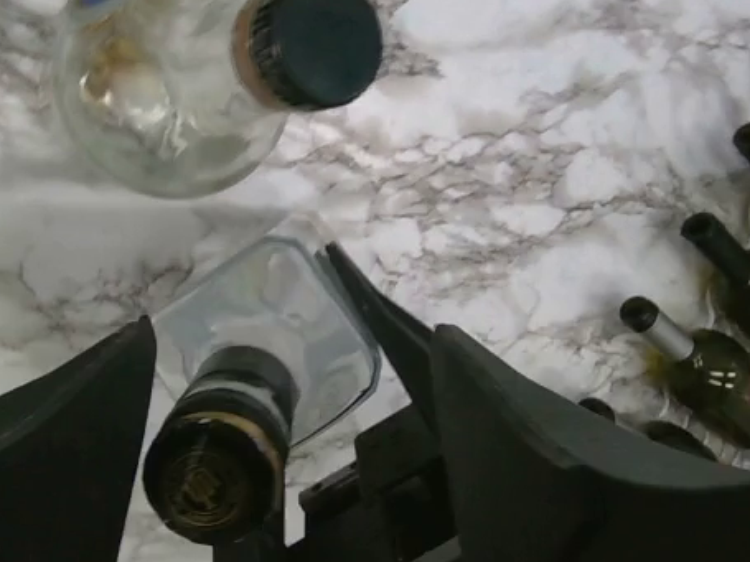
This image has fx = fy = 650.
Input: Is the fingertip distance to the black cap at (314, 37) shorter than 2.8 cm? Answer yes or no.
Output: no
